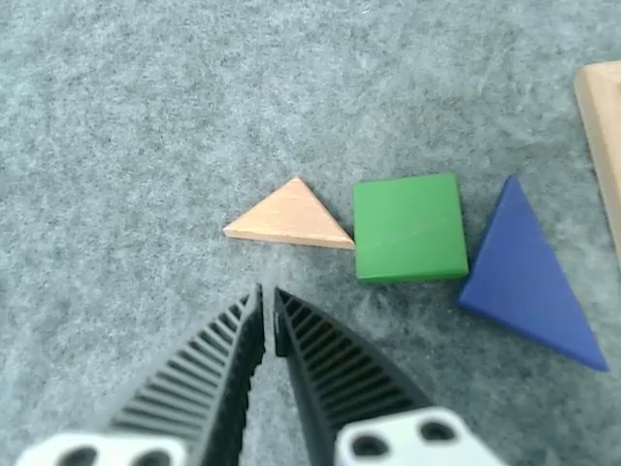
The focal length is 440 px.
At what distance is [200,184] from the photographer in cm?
18.4

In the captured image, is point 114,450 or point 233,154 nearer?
point 114,450

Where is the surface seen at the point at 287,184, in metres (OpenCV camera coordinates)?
(-0.005, -0.017, 0.174)

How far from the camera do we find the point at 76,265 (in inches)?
7.23

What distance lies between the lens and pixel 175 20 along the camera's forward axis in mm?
206

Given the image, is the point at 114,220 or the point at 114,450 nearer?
the point at 114,450

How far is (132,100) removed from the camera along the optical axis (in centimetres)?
19.7

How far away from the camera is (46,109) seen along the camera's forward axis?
0.20 meters

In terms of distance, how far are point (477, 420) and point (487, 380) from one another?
0.01 m

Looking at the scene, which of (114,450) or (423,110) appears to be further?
(423,110)

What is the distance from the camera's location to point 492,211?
167mm

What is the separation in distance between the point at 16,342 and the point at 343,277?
13.6 centimetres

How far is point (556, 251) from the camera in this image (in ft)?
0.53

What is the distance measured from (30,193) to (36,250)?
2.7 cm

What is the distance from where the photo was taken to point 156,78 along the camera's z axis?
7.80 inches

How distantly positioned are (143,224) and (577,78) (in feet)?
0.59

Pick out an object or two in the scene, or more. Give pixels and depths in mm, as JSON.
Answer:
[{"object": "tan triangle", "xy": [291, 219], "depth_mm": 166}]

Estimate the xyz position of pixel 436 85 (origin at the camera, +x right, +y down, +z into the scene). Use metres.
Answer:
(0.055, -0.058, 0.179)
